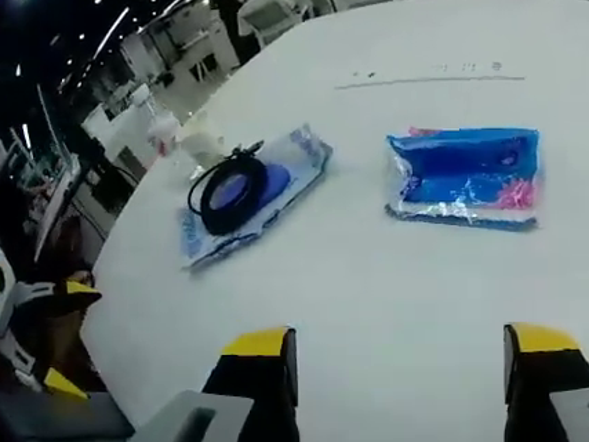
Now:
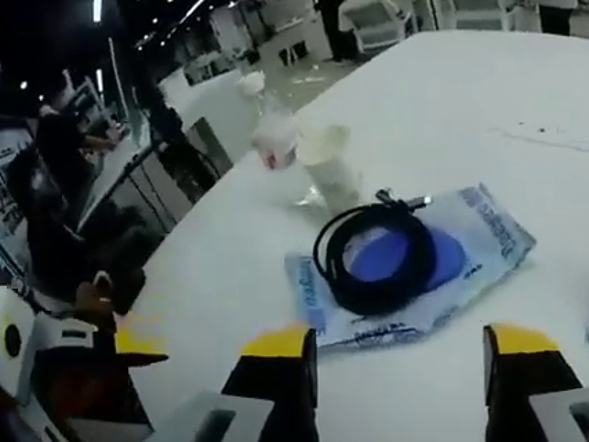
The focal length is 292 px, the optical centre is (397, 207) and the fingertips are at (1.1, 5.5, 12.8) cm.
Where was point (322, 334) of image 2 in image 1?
[196, 254]
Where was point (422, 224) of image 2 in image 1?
[261, 162]
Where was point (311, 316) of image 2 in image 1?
[190, 246]
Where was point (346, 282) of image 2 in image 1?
[209, 213]
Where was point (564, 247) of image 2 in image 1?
[372, 153]
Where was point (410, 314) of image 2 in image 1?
[251, 224]
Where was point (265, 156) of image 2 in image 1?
[157, 146]
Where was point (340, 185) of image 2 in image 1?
[205, 153]
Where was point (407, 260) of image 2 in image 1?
[247, 188]
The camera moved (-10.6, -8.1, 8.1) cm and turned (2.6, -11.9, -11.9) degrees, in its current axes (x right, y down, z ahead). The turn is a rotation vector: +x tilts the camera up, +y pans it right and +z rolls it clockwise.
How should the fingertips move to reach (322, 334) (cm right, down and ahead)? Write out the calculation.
In image 1: (196, 254)
Lens distortion: too large to triangulate
Estimated depth ~ 22.0 cm
Right of the camera ~ -6.3 cm
Down from the camera ~ 10.6 cm
Offset = (right, down, depth) - fingertips = (-6.3, 10.6, 22.0) - (1.1, 5.5, 12.8) = (-7.4, 5.1, 9.2) cm
Between the fingers? no
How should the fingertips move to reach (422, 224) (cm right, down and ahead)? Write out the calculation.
In image 1: (261, 162)
Lens distortion: too large to triangulate
Estimated depth ~ 27.1 cm
Right of the camera = (x - centre x) * depth / focal length = (422 - 397) * 27.1 / 292 = 2.3 cm
Down from the camera = (y - centre y) * depth / focal length = (224 - 207) * 27.1 / 292 = 1.6 cm
Offset = (right, down, depth) - fingertips = (2.3, 1.6, 27.1) - (1.1, 5.5, 12.8) = (1.2, -3.9, 14.3) cm
Between the fingers? no
